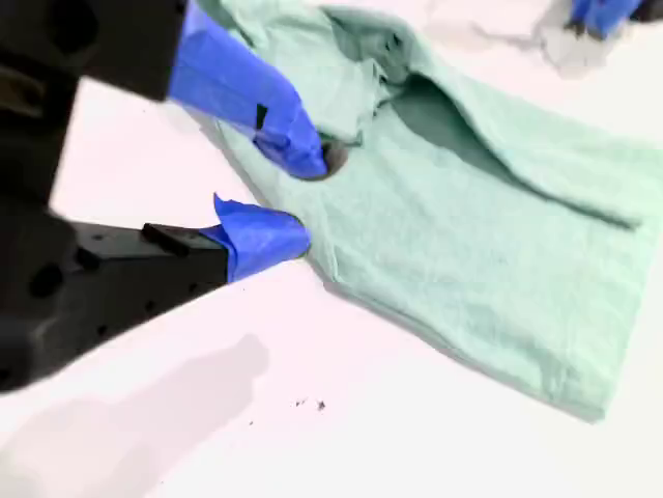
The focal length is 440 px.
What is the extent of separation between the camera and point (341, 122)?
252mm

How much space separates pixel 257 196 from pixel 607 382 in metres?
0.189

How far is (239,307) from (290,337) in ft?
0.091

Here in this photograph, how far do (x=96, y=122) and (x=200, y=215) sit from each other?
9.6 centimetres

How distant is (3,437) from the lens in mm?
161

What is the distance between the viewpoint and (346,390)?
18.3 cm

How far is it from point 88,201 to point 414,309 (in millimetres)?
170

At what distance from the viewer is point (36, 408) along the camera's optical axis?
0.551 ft

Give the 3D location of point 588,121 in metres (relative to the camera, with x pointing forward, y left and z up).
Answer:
(0.319, -0.164, 0.091)

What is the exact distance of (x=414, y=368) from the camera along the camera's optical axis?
192 millimetres

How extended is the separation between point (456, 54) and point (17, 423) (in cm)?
36.6

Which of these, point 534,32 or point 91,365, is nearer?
point 91,365

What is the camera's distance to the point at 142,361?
182mm

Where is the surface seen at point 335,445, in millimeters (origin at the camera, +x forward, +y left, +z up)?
(170, 7, -85)

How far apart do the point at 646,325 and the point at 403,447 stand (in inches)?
5.31

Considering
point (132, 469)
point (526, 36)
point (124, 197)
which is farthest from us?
point (526, 36)

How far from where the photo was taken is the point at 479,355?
0.638 ft

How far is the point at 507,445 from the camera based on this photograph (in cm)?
17.6

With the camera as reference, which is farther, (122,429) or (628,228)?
(628,228)

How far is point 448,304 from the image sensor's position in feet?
0.674

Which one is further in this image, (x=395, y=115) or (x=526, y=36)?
(x=526, y=36)

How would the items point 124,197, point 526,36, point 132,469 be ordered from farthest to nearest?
1. point 526,36
2. point 124,197
3. point 132,469

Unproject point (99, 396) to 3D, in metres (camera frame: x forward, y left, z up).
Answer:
(0.173, 0.096, -0.065)
